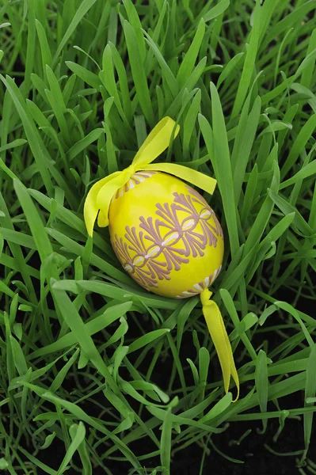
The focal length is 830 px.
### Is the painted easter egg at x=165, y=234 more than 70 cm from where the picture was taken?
nope

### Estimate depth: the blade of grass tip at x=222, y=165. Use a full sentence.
The distance between the camera and the blade of grass tip at x=222, y=165 comes out to 35.1 cm.

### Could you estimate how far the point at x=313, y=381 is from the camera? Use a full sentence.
Along the camera's viewing axis, the point at x=313, y=381 is 34.9 cm out.

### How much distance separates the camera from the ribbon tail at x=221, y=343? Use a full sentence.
The estimated depth of the ribbon tail at x=221, y=343 from the camera is 36.8 cm.

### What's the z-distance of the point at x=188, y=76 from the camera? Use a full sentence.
Measured from the camera, the point at x=188, y=76 is 39.5 cm away.

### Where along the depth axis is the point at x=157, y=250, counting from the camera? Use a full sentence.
The image puts the point at x=157, y=250 at a depth of 35.5 cm.

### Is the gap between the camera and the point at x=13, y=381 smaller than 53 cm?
yep

